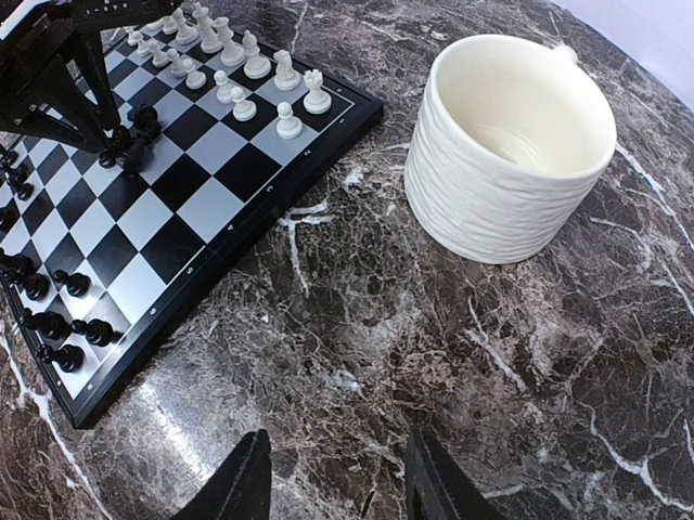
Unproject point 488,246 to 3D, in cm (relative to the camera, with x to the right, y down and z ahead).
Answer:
(7.7, -0.7, 17.9)

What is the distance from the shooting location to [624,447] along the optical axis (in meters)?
0.156

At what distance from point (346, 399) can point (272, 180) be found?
0.129 metres

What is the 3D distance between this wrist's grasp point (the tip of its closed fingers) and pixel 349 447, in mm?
92

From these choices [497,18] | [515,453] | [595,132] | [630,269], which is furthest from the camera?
[497,18]

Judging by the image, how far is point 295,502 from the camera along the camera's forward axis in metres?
0.166

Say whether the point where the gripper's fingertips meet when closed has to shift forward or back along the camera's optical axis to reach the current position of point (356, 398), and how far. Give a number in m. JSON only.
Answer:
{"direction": "forward", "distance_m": 0.089}

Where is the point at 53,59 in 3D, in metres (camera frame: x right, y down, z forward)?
(-0.148, -0.105, 0.135)

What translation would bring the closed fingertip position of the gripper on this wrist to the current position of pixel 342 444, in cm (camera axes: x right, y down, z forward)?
(0.2, 4.2, 8.2)

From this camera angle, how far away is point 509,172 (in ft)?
0.420

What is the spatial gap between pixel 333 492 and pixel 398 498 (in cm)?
3.4

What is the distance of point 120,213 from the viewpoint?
21.3 centimetres

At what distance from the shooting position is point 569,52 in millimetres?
161

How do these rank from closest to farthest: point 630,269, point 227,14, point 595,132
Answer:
point 595,132
point 630,269
point 227,14

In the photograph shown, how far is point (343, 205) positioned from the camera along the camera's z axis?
220mm

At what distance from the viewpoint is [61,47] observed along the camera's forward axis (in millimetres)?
152

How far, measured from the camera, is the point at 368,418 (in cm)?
17.9

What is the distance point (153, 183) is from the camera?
218mm

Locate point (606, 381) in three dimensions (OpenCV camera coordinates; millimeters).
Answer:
(158, 71, 171)

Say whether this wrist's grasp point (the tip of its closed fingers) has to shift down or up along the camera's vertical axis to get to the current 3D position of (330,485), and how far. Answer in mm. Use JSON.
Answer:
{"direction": "down", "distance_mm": 64}

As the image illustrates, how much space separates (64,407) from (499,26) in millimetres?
449

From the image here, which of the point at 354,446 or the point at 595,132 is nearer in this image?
the point at 595,132

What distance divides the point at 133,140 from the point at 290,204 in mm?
126

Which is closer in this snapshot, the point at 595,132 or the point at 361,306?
the point at 595,132

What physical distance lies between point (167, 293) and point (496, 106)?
0.687 feet

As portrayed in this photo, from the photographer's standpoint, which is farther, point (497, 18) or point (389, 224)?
point (497, 18)

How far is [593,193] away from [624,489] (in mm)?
194
